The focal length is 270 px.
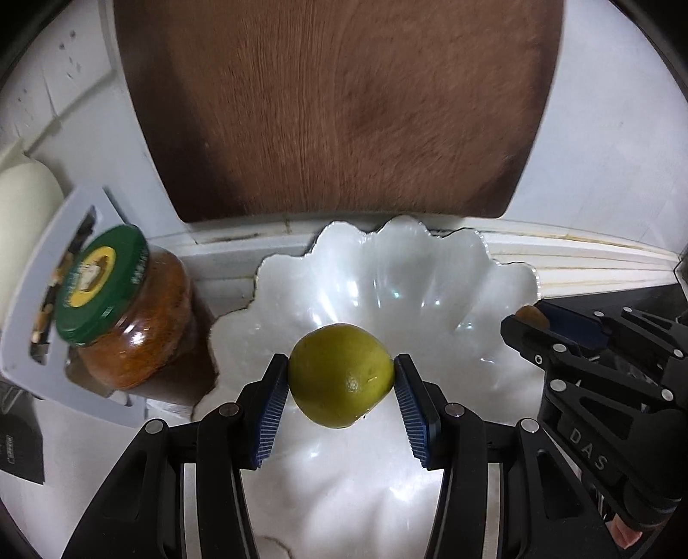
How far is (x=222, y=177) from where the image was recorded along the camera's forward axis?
6.08 inches

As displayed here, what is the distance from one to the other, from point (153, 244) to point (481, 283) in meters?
0.341

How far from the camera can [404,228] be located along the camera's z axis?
0.219 m

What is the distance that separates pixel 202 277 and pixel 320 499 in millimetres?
246

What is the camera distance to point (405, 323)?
23.1cm

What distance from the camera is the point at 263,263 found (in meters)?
0.187

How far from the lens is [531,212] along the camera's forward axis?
21.8 centimetres

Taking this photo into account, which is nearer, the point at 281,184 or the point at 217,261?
the point at 281,184

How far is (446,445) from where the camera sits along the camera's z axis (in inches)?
2.60

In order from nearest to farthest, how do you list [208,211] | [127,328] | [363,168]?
[127,328], [363,168], [208,211]

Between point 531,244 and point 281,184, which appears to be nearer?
point 281,184

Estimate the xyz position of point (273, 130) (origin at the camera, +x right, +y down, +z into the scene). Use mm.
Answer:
(-39, -95, 131)

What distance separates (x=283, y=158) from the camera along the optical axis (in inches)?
5.82

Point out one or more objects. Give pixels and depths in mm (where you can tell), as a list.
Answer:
- white scalloped bowl (399, 283): 236 mm
- yellow-green round fruit (341, 375): 95 mm
- brown fruit (531, 314): 126 mm
- white rack (26, 301)
- dark wooden cutting board (344, 107): 121 mm
- green lid (106, 294)

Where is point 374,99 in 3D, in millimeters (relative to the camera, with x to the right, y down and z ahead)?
(18, -106, 117)

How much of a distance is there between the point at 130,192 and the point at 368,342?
0.822 ft

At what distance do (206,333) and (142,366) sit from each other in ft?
0.175

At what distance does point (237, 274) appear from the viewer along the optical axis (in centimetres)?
26.5
